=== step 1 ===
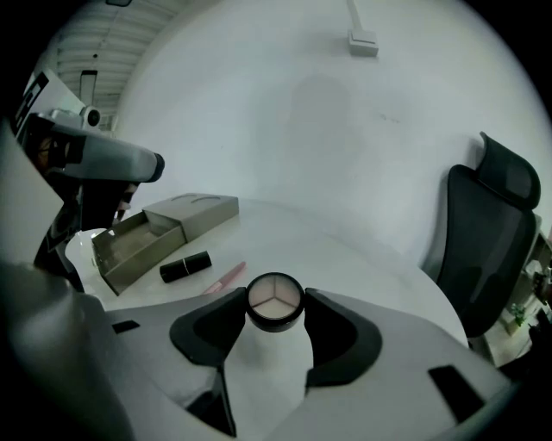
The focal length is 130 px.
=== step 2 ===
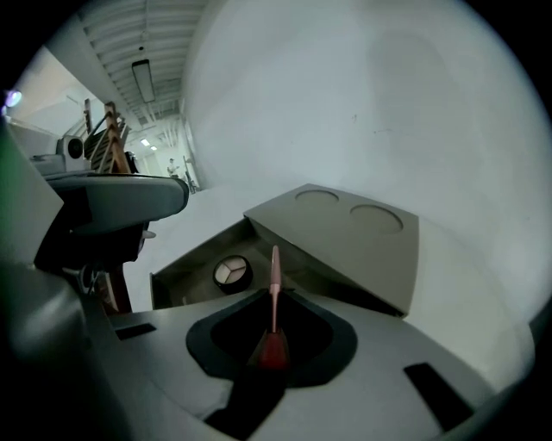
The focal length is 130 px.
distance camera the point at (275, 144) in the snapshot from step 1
40.4 cm

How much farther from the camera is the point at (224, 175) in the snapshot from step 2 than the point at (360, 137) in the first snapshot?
98.9 cm

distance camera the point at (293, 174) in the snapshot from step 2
54.2 cm

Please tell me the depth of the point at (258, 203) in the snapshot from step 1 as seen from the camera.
48.6 cm

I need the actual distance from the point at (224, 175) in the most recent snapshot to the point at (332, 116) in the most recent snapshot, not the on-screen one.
124.4 cm

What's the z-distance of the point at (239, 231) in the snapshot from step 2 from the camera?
21.3 cm

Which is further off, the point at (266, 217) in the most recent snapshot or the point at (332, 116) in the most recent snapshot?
The point at (332, 116) in the most recent snapshot

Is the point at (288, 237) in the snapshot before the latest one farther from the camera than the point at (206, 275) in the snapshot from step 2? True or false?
True

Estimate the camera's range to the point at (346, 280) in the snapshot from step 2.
10.6 cm

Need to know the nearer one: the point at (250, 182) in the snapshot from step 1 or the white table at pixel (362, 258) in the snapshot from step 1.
The white table at pixel (362, 258) in the snapshot from step 1

